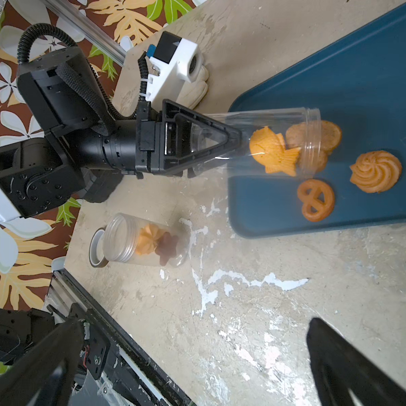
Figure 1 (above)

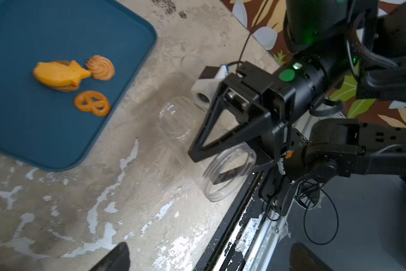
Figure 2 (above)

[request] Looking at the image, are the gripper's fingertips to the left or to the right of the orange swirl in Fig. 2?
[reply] Right
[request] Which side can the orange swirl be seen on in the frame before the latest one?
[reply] Right
